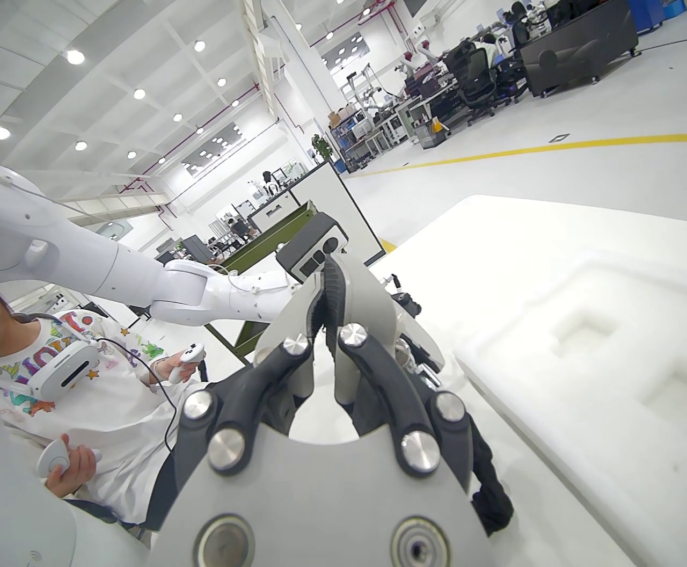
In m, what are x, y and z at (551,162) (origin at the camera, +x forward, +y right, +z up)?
(1.675, 1.509, 0.765)

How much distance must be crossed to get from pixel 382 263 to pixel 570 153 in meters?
1.932

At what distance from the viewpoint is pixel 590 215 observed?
0.368 meters

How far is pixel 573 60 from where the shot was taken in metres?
2.162

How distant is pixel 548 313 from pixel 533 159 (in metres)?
2.225

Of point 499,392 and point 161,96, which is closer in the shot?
point 499,392

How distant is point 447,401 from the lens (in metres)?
0.071

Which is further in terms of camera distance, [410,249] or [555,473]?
[410,249]

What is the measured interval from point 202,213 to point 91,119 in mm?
2468

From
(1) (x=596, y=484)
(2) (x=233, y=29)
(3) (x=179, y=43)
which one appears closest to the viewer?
(1) (x=596, y=484)

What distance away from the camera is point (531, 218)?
0.441m

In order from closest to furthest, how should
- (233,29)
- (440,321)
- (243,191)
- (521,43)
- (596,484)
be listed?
(596,484) → (440,321) → (521,43) → (233,29) → (243,191)

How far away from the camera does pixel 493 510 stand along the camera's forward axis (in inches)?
7.32

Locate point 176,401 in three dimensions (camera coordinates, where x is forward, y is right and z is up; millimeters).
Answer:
(723, -450, -369)

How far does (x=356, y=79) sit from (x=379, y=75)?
544 millimetres

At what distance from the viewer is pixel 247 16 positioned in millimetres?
3956

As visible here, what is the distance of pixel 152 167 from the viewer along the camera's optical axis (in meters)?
5.596

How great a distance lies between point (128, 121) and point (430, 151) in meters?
5.287

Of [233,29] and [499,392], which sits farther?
[233,29]

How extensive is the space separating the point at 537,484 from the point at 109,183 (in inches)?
289.10

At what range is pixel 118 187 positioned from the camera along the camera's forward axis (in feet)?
17.886

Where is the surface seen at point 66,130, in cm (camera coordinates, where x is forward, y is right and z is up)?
(371.5, -416.0, 223.6)

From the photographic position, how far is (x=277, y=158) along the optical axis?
593.8cm
